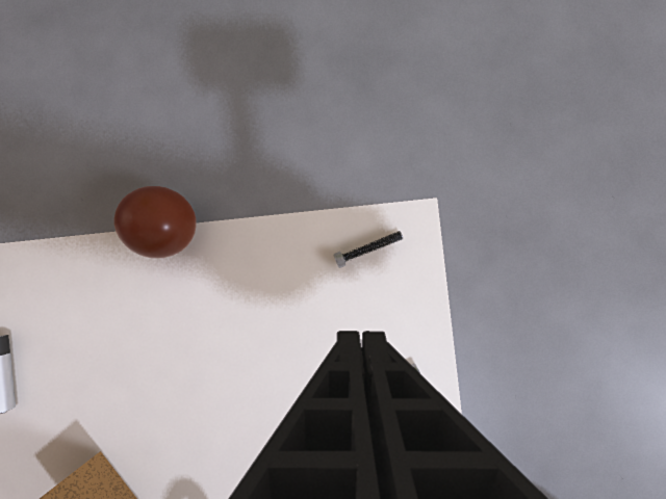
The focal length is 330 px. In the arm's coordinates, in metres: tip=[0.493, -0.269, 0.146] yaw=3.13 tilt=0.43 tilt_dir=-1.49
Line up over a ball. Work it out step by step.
Ball: pixel (155, 221)
Where the gripper would land: (353, 315)
Gap right in the image: about -0.100 m
Gap up in the image: about 0.051 m
Image right, in the arm's axes = (cos(yaw), sin(yaw)) = (cos(3.13), sin(3.13)) = (-1.000, 0.012)
Image up, in the arm's axes = (-sin(yaw), cos(yaw)) = (-0.012, -1.000)
Move = gap right * image right + gap up * image up = -0.100 * (-1.000, 0.012) + 0.051 * (-0.012, -1.000) = (0.099, -0.052) m
Goal = tip + move = (0.493, -0.269) + (0.099, -0.052) = (0.592, -0.321) m
Length of the move = sqrt(0.099^2 + (-0.052)^2) = 0.112 m
Lined up to begin with (within 0.02 m)? 0.112 >= 0.02, so no
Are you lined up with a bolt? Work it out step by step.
Bolt: pixel (366, 248)
Where the gripper would land: (353, 315)
Gap right in the image: about 0.008 m
Gap up in the image: about 0.039 m
Image right, in the arm's axes = (cos(yaw), sin(yaw)) = (cos(3.13), sin(3.13)) = (-1.000, 0.012)
Image up, in the arm's axes = (-sin(yaw), cos(yaw)) = (-0.012, -1.000)
Move = gap right * image right + gap up * image up = 0.008 * (-1.000, 0.012) + 0.039 * (-0.012, -1.000) = (-0.008, -0.039) m
Goal = tip + move = (0.493, -0.269) + (-0.008, -0.039) = (0.485, -0.308) m
Length of the move = sqrt((-0.008)^2 + (-0.039)^2) = 0.040 m
Lined up (within 0.02 m)? 0.040 >= 0.02, so no
